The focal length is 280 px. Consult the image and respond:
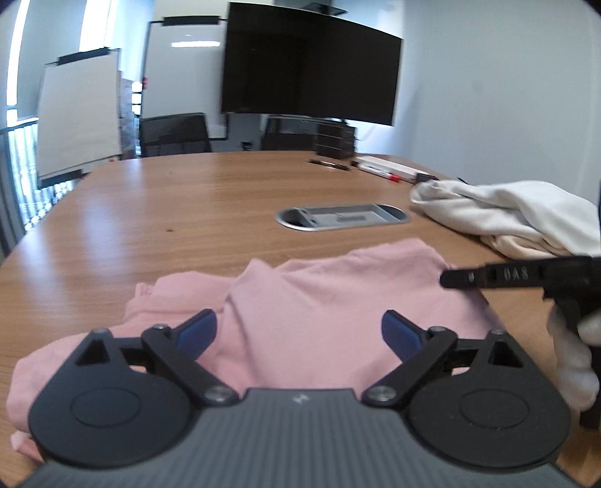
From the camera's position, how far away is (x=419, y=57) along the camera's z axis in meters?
1.575

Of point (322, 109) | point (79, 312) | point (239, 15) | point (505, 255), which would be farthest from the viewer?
point (322, 109)

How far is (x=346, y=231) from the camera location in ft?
1.203

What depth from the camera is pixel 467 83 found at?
50.89 inches

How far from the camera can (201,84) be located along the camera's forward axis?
4.065ft

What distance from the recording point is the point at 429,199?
0.439 m

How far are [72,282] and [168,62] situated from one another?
145.0 centimetres

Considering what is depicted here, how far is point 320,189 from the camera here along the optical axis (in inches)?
20.27

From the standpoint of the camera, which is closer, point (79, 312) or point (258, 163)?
point (79, 312)

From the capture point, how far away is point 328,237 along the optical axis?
0.347 m

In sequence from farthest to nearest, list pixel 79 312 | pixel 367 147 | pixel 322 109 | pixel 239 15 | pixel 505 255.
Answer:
pixel 367 147, pixel 322 109, pixel 239 15, pixel 505 255, pixel 79 312

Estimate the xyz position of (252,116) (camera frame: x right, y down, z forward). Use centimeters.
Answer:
(-29.2, -72.8, 144.0)

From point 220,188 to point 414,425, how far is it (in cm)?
48.2

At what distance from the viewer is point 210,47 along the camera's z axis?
116.5 centimetres

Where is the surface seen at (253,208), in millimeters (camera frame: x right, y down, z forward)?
(-75, -54, 407)

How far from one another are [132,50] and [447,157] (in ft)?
10.005

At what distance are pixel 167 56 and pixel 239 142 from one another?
0.677 m

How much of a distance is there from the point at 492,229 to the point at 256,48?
1394 mm

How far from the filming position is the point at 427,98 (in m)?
1.615

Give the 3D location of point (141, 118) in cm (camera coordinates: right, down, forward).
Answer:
(-86.6, -67.6, 118.3)

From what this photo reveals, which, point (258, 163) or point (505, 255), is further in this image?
point (258, 163)

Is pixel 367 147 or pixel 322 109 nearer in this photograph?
pixel 322 109

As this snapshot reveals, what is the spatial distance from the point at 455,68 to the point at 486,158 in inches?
25.58
